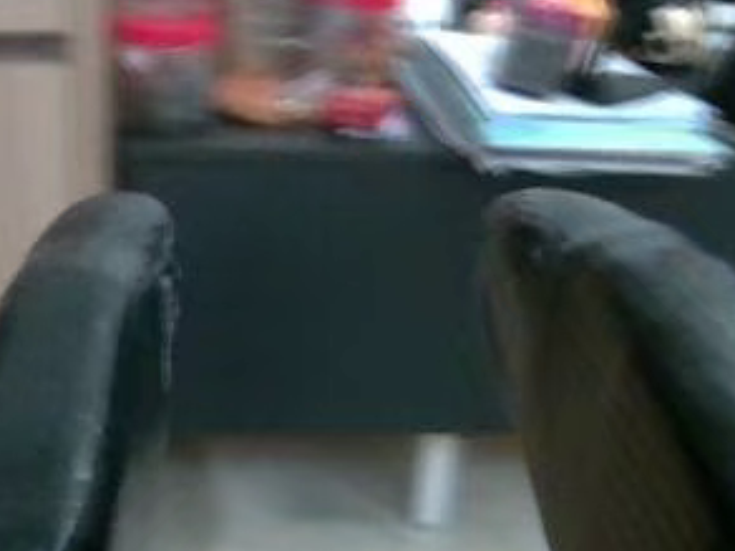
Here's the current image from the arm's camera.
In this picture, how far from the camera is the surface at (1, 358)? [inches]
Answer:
Roughly 2.5 inches from the viewpoint.
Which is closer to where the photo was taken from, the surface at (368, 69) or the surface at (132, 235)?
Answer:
The surface at (132, 235) is nearer.
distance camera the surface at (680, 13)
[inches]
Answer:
Close to 50.7 inches.
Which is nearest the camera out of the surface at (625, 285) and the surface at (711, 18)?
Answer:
The surface at (625, 285) is nearer.
